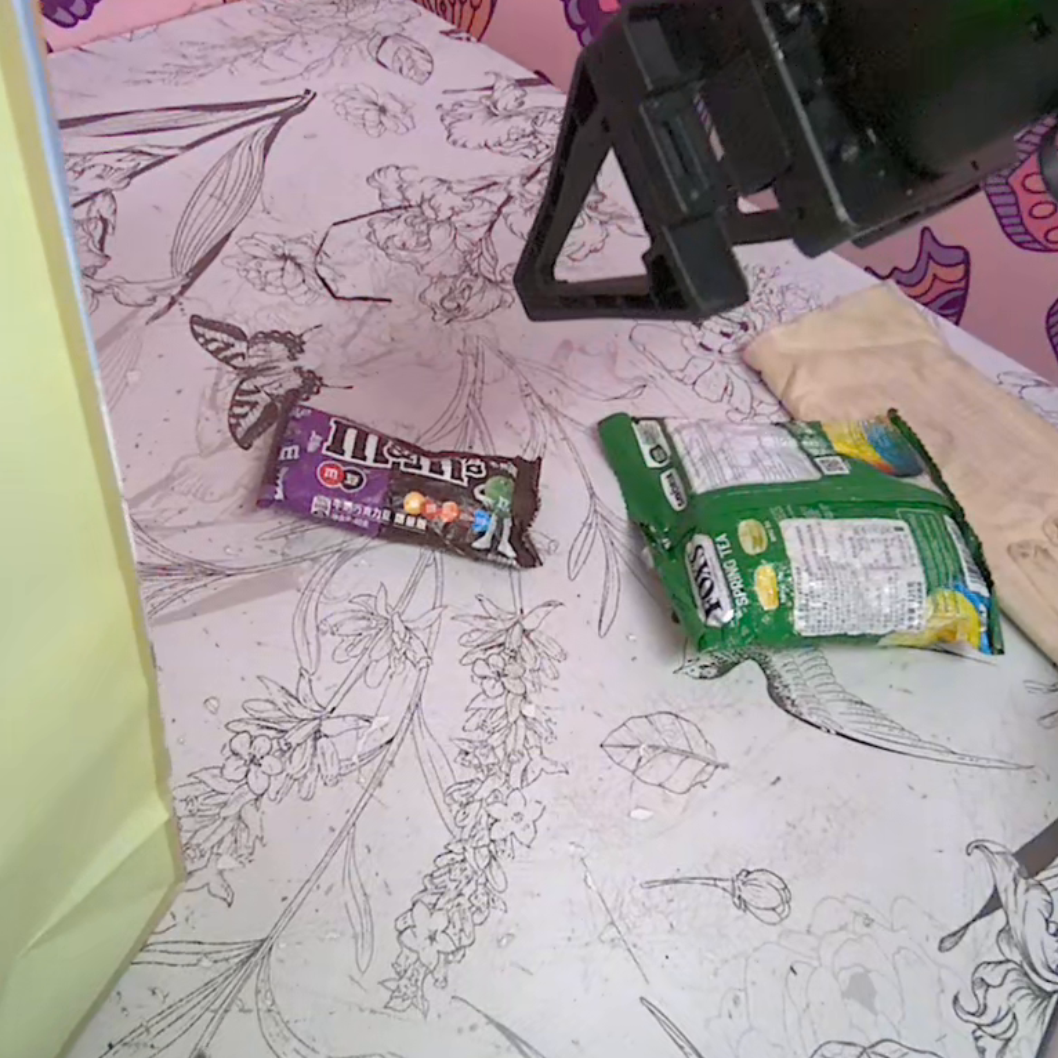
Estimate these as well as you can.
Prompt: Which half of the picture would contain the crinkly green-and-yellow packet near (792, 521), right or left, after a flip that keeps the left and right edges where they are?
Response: right

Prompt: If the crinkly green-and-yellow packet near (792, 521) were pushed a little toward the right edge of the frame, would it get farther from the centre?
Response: yes

